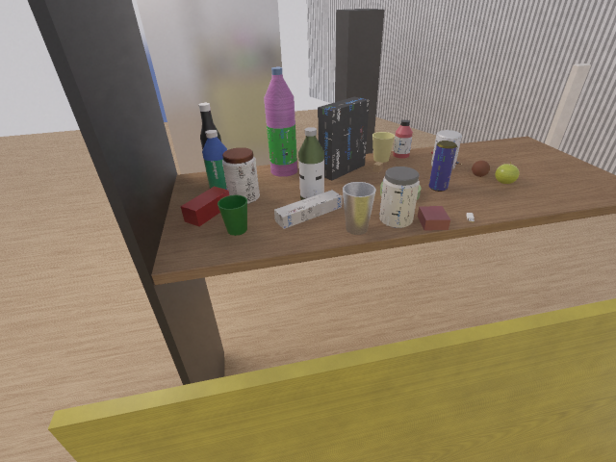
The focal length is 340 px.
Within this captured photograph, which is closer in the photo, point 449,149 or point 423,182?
point 449,149

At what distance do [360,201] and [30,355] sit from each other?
6.174 ft

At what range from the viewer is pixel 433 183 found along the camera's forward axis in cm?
98.1

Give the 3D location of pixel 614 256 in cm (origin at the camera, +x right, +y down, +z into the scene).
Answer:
(194.7, 16.2, 218.9)

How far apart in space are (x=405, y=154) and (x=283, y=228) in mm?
583

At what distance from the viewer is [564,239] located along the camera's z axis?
7.728 ft

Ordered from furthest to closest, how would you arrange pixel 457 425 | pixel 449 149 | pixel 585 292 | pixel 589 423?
pixel 585 292 → pixel 449 149 → pixel 589 423 → pixel 457 425

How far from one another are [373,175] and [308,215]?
12.86 inches

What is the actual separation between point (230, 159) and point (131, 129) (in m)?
0.236

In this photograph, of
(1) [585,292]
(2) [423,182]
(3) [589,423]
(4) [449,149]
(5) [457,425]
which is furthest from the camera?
(1) [585,292]

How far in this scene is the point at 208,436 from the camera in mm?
436

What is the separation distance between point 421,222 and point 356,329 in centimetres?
106.0

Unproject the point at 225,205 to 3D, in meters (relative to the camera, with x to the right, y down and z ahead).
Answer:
(-0.200, -0.062, 0.835)

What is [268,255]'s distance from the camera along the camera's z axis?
0.765 meters

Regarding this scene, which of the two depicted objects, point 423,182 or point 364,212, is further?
point 423,182

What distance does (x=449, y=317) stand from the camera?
1.820 m

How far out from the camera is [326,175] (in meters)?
1.072

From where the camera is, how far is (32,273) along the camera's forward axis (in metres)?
2.217

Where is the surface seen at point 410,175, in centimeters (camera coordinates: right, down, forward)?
(23.2, -12.5, 78.1)

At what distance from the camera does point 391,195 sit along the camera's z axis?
79.4cm

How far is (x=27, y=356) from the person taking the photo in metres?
1.693

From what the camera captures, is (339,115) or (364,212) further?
(339,115)

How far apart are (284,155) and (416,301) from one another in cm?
125.8
